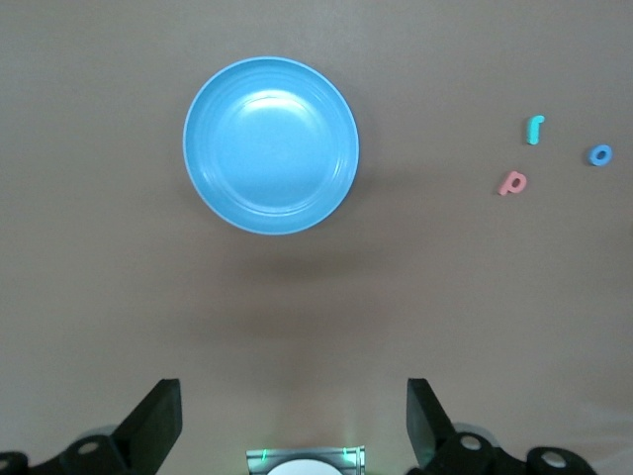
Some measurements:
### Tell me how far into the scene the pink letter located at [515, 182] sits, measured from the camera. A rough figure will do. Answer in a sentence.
The pink letter located at [515, 182] appears at a camera distance of 48cm.

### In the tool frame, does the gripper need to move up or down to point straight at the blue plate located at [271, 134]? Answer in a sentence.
To aim directly at the blue plate located at [271, 134], the end effector must shift, in its own frame, up.

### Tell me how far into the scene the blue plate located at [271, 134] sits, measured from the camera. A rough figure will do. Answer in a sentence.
The blue plate located at [271, 134] appears at a camera distance of 44cm.

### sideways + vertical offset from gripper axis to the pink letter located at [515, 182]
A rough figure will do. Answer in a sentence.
For a straight-on approach to the pink letter located at [515, 182], shift the end effector 25cm to the right and 11cm up.

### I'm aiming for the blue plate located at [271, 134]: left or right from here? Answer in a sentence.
The lateral correction needed for the blue plate located at [271, 134] is to the left.

